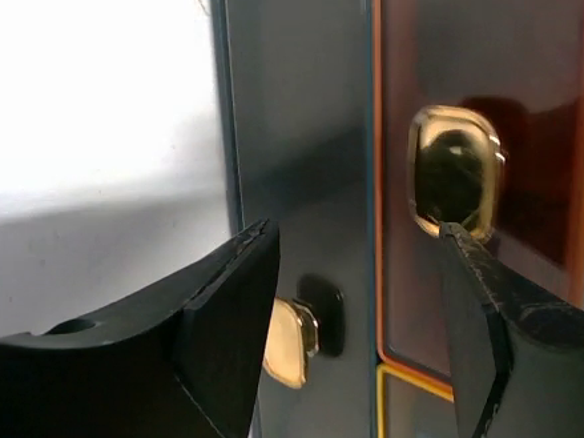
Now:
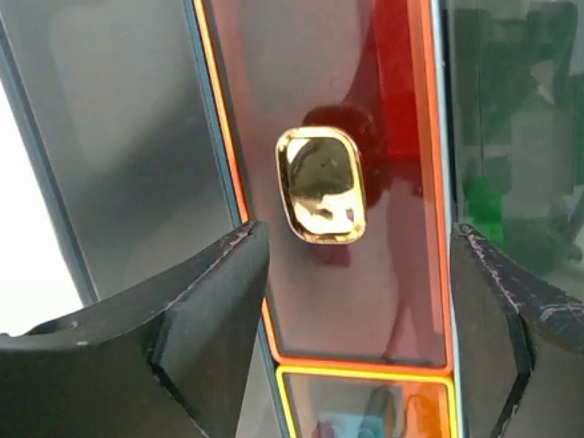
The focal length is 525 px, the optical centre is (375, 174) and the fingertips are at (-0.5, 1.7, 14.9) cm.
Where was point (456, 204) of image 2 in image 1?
out of view
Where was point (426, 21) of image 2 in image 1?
out of view
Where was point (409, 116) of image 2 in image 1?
[569, 116]
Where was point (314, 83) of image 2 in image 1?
[475, 68]
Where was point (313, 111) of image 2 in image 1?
[467, 97]
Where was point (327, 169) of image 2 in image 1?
[460, 157]
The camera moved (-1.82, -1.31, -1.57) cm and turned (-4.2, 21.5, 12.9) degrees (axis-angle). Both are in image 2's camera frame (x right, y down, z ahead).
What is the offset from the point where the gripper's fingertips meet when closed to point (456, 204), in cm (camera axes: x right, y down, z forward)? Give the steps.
Same point in image 1: out of view, so can't triangulate
Estimated depth ≈ 17.0 cm
Right of the camera = (x − centre x) × depth ÷ focal length = (456 − 375) × 17.0 ÷ 525 = 2.6 cm
Down from the camera = (y − centre y) × depth ÷ focal length = (204 − 174) × 17.0 ÷ 525 = 1.0 cm
From the fingertips = (right, down, depth) − fingertips = (2.6, 1.0, 17.0) − (-0.5, 1.7, 14.9) = (3.1, -0.7, 2.1) cm
Between the fingers? no
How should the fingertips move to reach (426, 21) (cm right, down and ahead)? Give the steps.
Same point in image 1: out of view, so can't triangulate
Estimated depth ≈ 14.9 cm
Right of the camera = (x − centre x) × depth ÷ focal length = (426 − 375) × 14.9 ÷ 525 = 1.4 cm
Down from the camera = (y − centre y) × depth ÷ focal length = (21 − 174) × 14.9 ÷ 525 = -4.3 cm
From the fingertips = (right, down, depth) − fingertips = (1.4, -4.3, 14.9) − (-0.5, 1.7, 14.9) = (1.9, -6.0, 0.0) cm
Between the fingers? no
